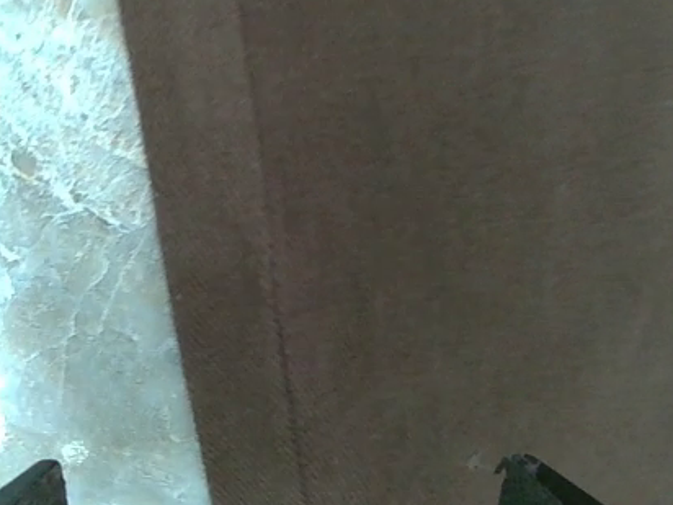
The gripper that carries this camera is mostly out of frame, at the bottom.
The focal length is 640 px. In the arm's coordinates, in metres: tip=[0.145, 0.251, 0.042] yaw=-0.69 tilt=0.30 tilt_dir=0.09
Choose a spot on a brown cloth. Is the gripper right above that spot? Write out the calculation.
Brown cloth: at (481, 192)
Going straight down, the gripper lands at: (244, 392)
Gap right in the image ≈ 0.049 m
Gap up in the image ≈ 0.038 m
Image right, in the arm's axes = (cos(yaw), sin(yaw)) = (cos(-0.69), sin(-0.69)) = (0.771, -0.637)
Image up, in the arm's axes = (-sin(yaw), cos(yaw)) = (0.637, 0.771)
Move = gap right · image right + gap up · image up = 0.049 · (0.771, -0.637) + 0.038 · (0.637, 0.771) = (0.062, -0.002) m
Target = tip + move = (0.145, 0.251) + (0.062, -0.002) = (0.207, 0.249) m
Distance to move = √(0.062² + (-0.002)²) = 0.062 m
Lined up (within 0.02 m)? 0.062 ≥ 0.02, so no
